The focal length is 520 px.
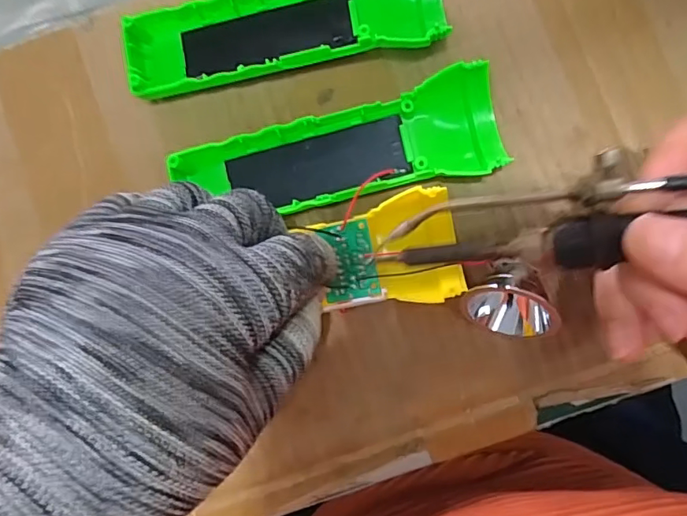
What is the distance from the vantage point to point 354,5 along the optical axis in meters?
0.265

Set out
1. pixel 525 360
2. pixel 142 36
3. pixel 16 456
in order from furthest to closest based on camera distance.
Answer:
pixel 142 36 → pixel 525 360 → pixel 16 456

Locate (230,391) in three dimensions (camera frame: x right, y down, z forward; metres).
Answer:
(-0.033, 0.039, 0.155)

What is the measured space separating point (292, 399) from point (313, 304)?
73mm

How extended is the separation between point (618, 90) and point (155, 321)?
244 millimetres

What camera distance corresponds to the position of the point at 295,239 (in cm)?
18.5

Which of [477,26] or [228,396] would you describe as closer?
[228,396]

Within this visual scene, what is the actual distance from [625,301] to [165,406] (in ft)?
0.537

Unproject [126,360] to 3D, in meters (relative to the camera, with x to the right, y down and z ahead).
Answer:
(-0.058, 0.028, 0.142)

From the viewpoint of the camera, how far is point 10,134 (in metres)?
0.291

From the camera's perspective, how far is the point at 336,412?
260 mm

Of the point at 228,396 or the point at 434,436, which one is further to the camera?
the point at 434,436

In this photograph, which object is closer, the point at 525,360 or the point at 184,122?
the point at 525,360

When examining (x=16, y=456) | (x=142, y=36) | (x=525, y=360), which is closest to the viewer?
(x=16, y=456)

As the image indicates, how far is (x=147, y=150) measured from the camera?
28.2 centimetres

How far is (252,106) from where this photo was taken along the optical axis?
0.278 meters

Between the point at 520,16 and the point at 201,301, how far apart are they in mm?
223

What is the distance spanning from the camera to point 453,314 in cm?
25.4

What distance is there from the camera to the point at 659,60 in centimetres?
25.5

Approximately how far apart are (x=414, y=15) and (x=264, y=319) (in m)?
0.188

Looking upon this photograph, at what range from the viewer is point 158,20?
27.3 centimetres

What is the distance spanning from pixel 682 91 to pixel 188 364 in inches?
10.40

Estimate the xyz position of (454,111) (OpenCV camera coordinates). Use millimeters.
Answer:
(55, -72, 251)
